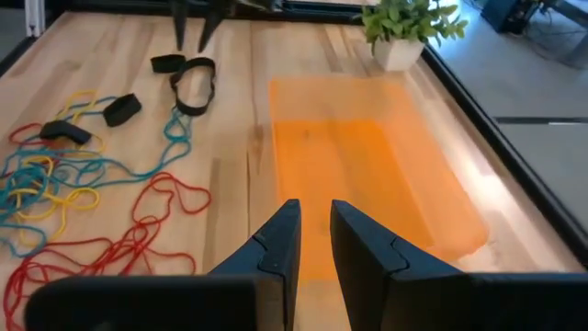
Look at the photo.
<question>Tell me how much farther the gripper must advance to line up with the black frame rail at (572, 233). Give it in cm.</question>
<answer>about 19.2 cm</answer>
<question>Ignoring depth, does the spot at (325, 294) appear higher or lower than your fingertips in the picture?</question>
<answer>lower</answer>
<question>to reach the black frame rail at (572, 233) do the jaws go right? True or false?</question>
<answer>true</answer>
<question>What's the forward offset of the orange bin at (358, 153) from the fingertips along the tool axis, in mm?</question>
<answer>about 292 mm</answer>
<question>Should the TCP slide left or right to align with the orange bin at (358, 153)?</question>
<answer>right</answer>
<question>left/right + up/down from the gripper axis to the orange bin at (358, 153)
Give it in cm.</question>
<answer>right 7.9 cm and down 7.4 cm</answer>
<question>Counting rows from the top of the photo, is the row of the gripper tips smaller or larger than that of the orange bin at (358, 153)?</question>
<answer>larger</answer>
